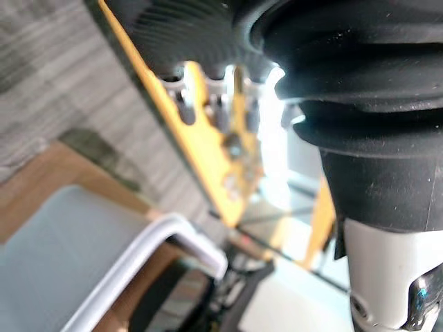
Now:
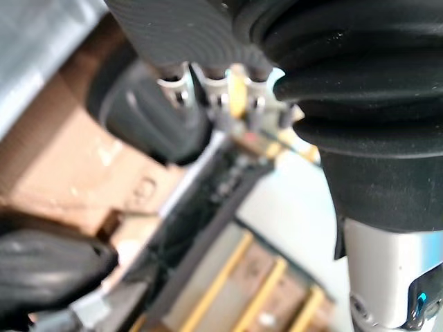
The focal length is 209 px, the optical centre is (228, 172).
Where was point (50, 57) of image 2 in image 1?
[103, 306]
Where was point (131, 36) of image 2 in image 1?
on the gripper
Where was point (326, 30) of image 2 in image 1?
on the gripper
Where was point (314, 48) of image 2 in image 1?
on the gripper
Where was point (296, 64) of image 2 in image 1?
on the gripper
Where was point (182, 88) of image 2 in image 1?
on the gripper
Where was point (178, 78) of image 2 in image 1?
on the gripper
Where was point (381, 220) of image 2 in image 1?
on the gripper
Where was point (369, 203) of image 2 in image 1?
on the gripper
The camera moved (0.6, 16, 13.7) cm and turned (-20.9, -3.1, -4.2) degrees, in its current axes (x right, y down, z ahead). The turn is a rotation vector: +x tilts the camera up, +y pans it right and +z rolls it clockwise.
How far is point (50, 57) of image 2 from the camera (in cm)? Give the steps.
In image 1: (103, 306)
Lens distortion: small
Without the rotation = (103, 306) rotated by (20.9, 3.1, 4.2) degrees = (128, 206)
Shift in y = 206 − 57 = 149 px
Pixels from centre = 206 − 172 = 34 px
Depth = (focal length × move down − pixels from centre × move ahead) ÷ shift = (209 × 16 − 34 × 13.7) ÷ 149 = (3344 − 465.8) ÷ 149 = 2878.2 ÷ 149 = 19.3 cm
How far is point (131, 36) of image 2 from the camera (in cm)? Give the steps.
In image 1: it moves with the camera, so can't triangulate
Depth ≈ 8.2 cm
